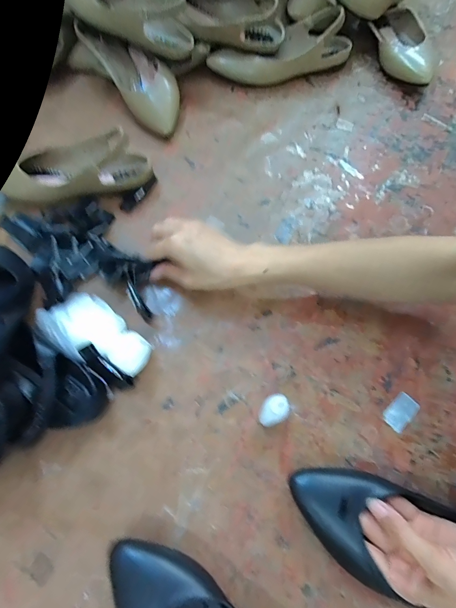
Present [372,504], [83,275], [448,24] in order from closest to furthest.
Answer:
[372,504], [83,275], [448,24]

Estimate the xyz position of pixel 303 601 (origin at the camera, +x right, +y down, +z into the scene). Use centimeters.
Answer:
(6.7, 26.5, 28.2)

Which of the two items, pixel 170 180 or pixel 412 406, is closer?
pixel 412 406

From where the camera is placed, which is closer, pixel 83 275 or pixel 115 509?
pixel 115 509

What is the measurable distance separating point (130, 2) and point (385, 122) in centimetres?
43.8

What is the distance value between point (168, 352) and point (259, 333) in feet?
0.357

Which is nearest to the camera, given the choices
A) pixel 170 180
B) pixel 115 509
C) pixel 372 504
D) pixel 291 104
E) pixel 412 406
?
pixel 372 504

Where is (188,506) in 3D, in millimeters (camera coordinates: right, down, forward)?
(-39, 198, 310)

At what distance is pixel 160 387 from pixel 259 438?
0.120 metres

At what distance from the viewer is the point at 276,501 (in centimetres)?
31.0

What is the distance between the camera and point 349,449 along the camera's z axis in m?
0.327

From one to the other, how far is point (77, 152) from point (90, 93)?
0.175 metres

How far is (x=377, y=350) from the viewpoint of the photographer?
1.205 feet

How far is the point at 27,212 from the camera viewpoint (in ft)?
1.384

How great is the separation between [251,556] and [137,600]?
0.335ft

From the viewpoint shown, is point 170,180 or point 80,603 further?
point 170,180

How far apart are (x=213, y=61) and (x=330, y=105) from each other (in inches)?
8.24

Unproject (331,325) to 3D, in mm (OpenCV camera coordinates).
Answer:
(123, 26, 376)

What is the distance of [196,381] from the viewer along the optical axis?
0.355 metres

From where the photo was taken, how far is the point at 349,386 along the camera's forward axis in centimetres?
35.2

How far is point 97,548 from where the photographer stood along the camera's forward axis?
29.8cm

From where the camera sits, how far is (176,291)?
40.2 centimetres

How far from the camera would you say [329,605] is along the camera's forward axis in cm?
28.2
